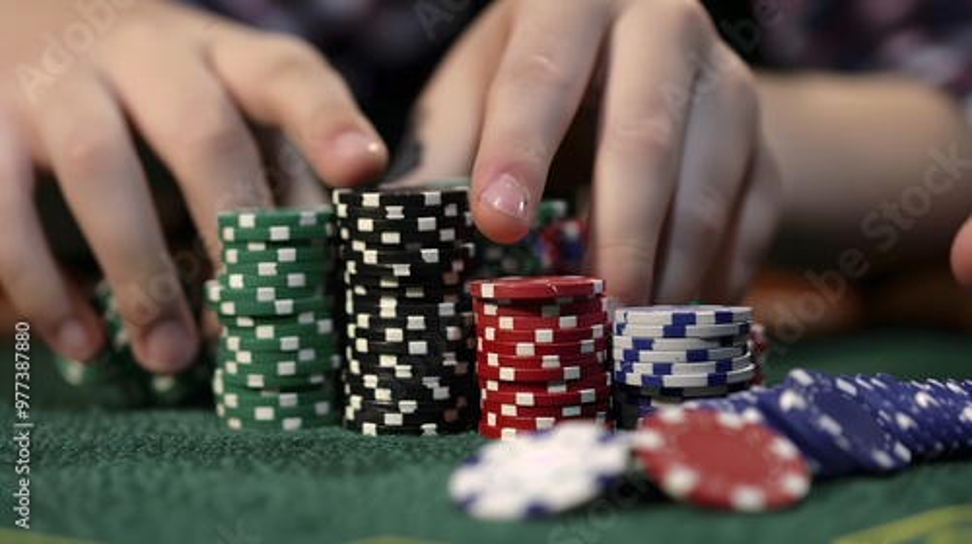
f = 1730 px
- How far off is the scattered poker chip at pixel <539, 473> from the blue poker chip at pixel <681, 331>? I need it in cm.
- 9.3 centimetres
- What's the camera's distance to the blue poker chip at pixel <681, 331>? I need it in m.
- 0.472 metres
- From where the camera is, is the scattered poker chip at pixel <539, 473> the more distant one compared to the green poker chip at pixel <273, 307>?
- no
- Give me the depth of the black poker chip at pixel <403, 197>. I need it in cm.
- 49.2 centimetres
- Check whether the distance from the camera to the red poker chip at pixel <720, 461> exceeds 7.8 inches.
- yes
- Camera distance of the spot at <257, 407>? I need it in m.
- 0.517 metres
